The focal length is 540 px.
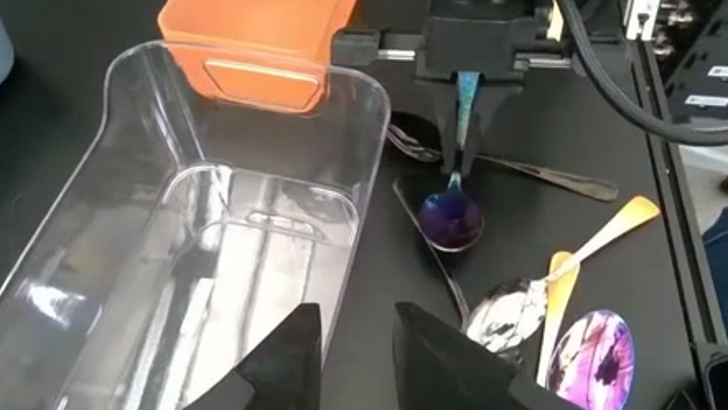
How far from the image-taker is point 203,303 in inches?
13.53

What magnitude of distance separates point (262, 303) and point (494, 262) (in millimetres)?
160

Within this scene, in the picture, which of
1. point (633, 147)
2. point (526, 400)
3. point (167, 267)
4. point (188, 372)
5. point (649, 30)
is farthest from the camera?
point (649, 30)

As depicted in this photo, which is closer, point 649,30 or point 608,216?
point 608,216

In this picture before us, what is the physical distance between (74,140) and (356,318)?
10.86 inches

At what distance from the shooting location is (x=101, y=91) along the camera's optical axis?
17.73 inches

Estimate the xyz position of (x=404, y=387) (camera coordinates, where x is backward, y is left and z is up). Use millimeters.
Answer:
(-94, -7, -32)

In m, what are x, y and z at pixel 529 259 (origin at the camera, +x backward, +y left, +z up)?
(-0.376, -0.111, -0.038)

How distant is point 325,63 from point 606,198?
222 mm

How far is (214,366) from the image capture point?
1.054 ft

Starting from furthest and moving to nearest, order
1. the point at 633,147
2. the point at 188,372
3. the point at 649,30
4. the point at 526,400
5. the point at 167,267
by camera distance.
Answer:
1. the point at 649,30
2. the point at 633,147
3. the point at 167,267
4. the point at 188,372
5. the point at 526,400

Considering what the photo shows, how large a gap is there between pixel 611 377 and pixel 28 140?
456mm

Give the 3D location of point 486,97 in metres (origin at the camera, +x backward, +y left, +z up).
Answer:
(-0.352, -0.076, 0.067)

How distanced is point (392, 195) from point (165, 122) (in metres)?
0.177

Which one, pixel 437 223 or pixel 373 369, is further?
pixel 437 223

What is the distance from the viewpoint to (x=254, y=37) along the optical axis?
485 millimetres

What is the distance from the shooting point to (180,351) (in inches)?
12.77

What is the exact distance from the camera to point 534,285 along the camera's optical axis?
13.64 inches

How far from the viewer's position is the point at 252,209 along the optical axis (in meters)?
0.388

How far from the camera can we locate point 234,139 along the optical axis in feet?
1.337

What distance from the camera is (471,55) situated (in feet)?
0.998

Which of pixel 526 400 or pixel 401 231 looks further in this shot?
pixel 401 231

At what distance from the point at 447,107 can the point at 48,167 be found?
0.311 m
